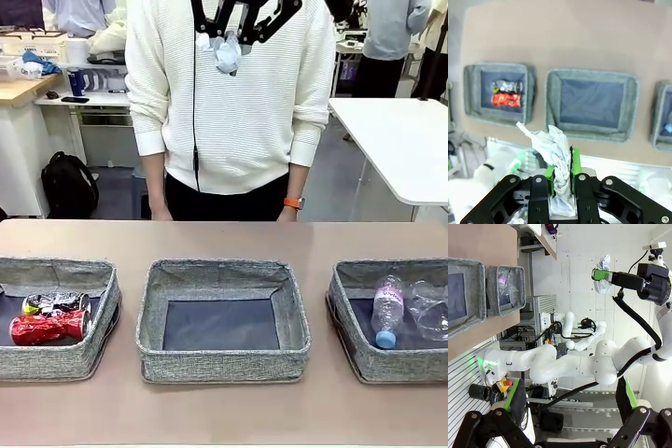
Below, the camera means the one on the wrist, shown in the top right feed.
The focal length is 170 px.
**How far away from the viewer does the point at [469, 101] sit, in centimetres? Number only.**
65.7

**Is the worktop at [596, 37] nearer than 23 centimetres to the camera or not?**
nope

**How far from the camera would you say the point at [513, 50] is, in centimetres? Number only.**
61.2

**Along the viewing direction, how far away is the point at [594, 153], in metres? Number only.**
0.632

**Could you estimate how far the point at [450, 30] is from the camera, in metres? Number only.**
1.643

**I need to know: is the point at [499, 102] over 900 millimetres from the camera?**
nope

